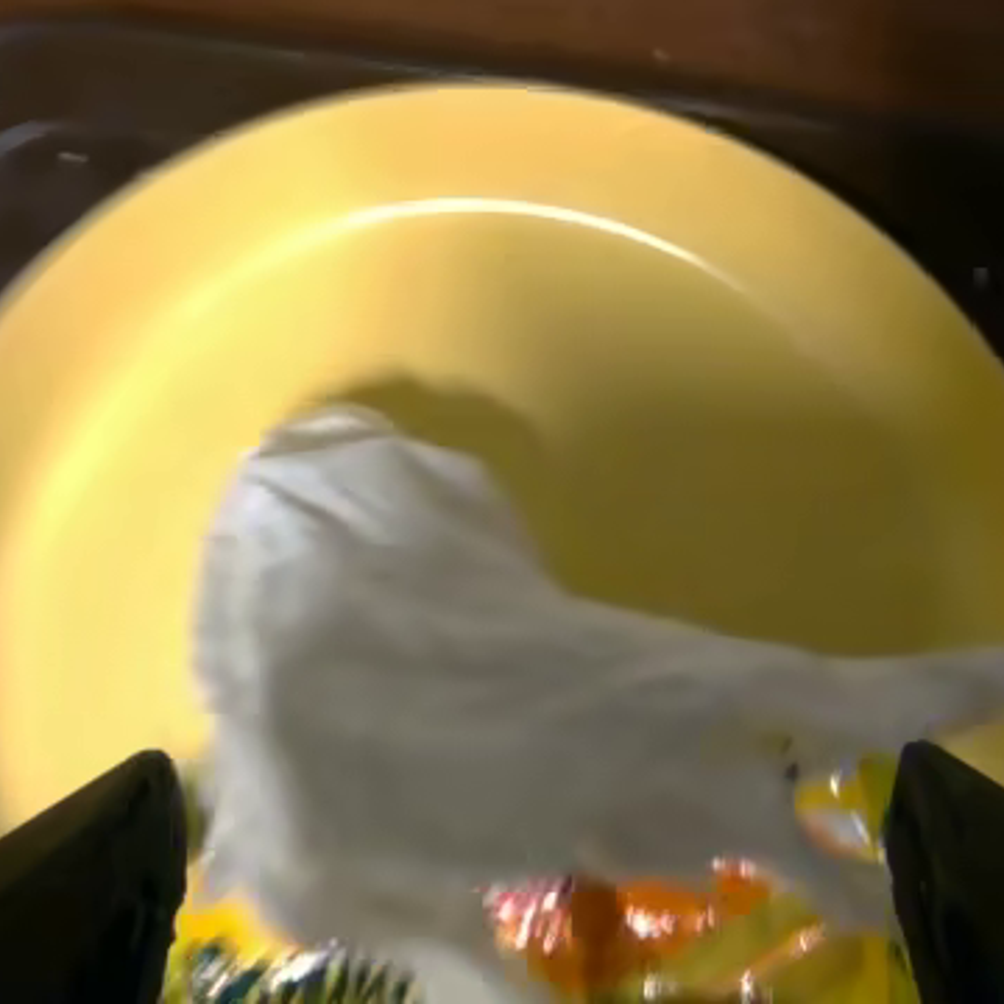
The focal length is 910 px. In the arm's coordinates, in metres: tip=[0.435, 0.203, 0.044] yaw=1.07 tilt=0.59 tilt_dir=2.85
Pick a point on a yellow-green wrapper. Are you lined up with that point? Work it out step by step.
Yellow-green wrapper: at (609, 935)
Spot straight below the gripper: (563, 766)
Error right in the image ≈ 0.008 m
Error up in the image ≈ -0.021 m
Image right, in the arm's axes = (cos(yaw), sin(yaw)) = (cos(1.07), sin(1.07)) = (0.480, 0.877)
Image up, in the arm's axes = (-sin(yaw), cos(yaw)) = (-0.877, 0.480)
Move = error right · image right + error up · image up = 0.008 · (0.480, 0.877) + (-0.021) · (-0.877, 0.480) = (0.022, -0.003) m
Target = tip + move = (0.435, 0.203) + (0.022, -0.003) = (0.457, 0.200) m
Distance to move = √(0.022² + (-0.003)²) = 0.022 m
Lined up (within 0.02 m)? 0.022 ≥ 0.02, so no
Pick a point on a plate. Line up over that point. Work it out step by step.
Plate: at (54, 503)
Spot straight below the gripper: (563, 766)
Error right in the image ≈ -0.087 m
Error up in the image ≈ 0.042 m
Image right, in the arm's axes = (cos(yaw), sin(yaw)) = (cos(1.07), sin(1.07)) = (0.480, 0.877)
Image up, in the arm's axes = (-sin(yaw), cos(yaw)) = (-0.877, 0.480)
Move = error right · image right + error up · image up = -0.087 · (0.480, 0.877) + 0.042 · (-0.877, 0.480) = (-0.079, -0.056) m
Target = tip + move = (0.435, 0.203) + (-0.079, -0.056) = (0.356, 0.147) m
Distance to move = √((-0.079)² + (-0.056)²) = 0.097 m
Lined up to begin with (within 0.02 m)? 0.097 ≥ 0.02, so no
